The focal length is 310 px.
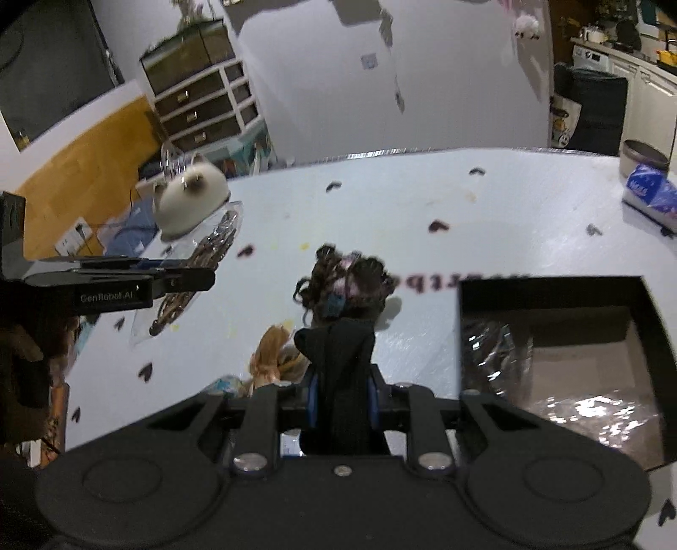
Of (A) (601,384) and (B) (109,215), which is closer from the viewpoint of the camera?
(A) (601,384)

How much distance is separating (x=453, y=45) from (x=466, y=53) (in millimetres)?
53

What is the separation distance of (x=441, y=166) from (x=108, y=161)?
4.151ft

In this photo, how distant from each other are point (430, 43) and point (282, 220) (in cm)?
89.0

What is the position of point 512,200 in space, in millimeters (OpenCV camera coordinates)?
(253, -140, 414)

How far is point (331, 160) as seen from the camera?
0.633 meters

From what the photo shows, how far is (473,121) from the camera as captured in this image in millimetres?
990

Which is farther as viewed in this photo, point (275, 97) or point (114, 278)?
point (275, 97)

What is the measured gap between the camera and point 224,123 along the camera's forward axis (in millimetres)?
957

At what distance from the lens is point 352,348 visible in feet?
0.382

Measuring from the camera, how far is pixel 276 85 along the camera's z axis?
1027 mm

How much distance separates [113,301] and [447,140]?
4.057ft

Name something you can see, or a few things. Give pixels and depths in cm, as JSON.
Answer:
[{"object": "peach satin knot", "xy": [273, 351], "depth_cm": 29.7}, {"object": "black box", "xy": [550, 288], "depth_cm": 23.9}, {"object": "table", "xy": [487, 237], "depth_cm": 37.7}]

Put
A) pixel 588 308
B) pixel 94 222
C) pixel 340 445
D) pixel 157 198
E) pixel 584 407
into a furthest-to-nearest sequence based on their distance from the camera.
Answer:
pixel 94 222, pixel 157 198, pixel 588 308, pixel 584 407, pixel 340 445

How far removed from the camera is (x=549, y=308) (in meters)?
0.255

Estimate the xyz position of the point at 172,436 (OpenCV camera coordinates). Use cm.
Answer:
(-4.0, 3.3, 5.9)

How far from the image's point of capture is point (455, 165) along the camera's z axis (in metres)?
0.513

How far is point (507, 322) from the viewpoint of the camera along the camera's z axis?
26.7cm
